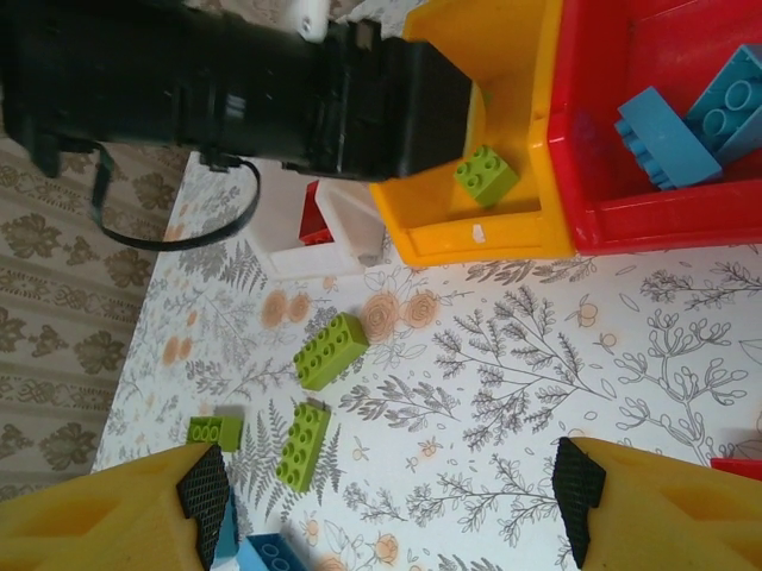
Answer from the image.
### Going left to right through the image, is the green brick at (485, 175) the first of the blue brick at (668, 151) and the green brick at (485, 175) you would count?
Yes.

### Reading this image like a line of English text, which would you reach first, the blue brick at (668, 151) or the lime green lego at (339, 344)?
The lime green lego.

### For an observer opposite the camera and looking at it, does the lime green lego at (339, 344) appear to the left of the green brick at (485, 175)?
No.

